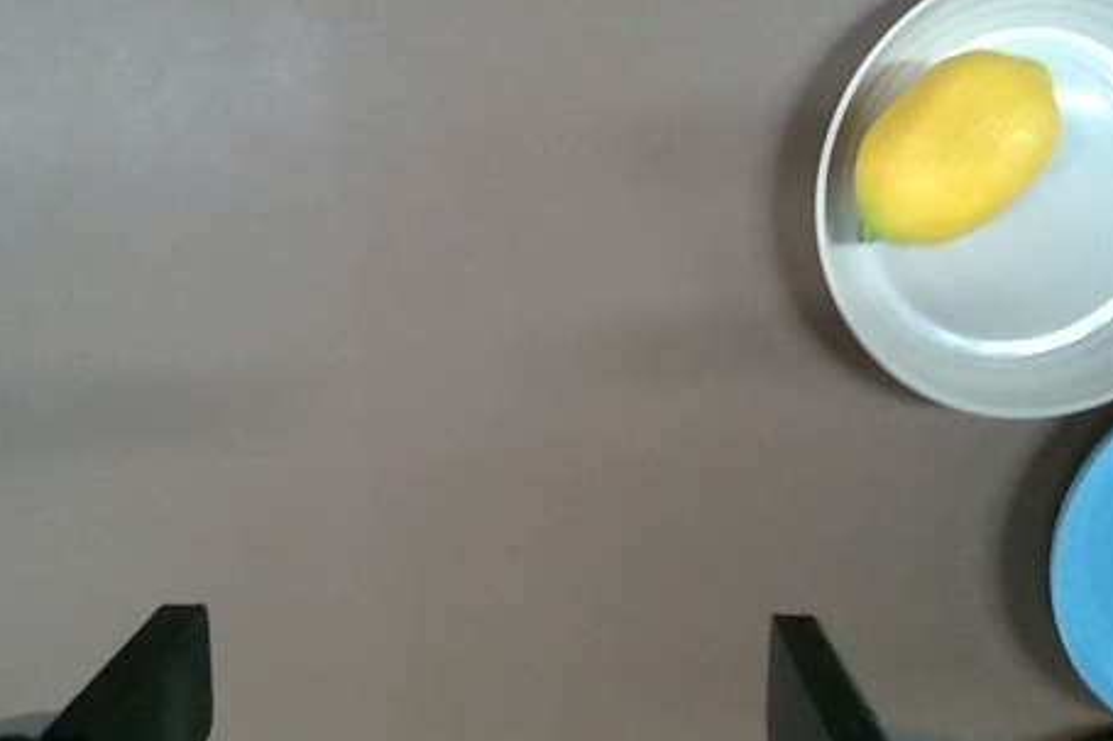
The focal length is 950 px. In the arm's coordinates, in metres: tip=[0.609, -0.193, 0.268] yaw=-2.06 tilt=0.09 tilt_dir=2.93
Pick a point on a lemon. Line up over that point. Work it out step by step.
Lemon: pixel (957, 145)
Spot straight below the gripper: (513, 334)
Error right in the image ≈ 0.172 m
Error up in the image ≈ 0.083 m
Image right, in the arm's axes = (cos(yaw), sin(yaw)) = (cos(-2.06), sin(-2.06)) = (-0.470, -0.883)
Image up, in the arm's axes = (-sin(yaw), cos(yaw)) = (0.883, -0.470)
Move = error right · image right + error up · image up = 0.172 · (-0.470, -0.883) + 0.083 · (0.883, -0.470) = (-0.008, -0.191) m
Goal = tip + move = (0.609, -0.193) + (-0.008, -0.191) = (0.601, -0.384) m
Length of the move = √((-0.008)² + (-0.191)²) = 0.191 m
Lined up to begin with (within 0.02 m)? 0.191 ≥ 0.02, so no
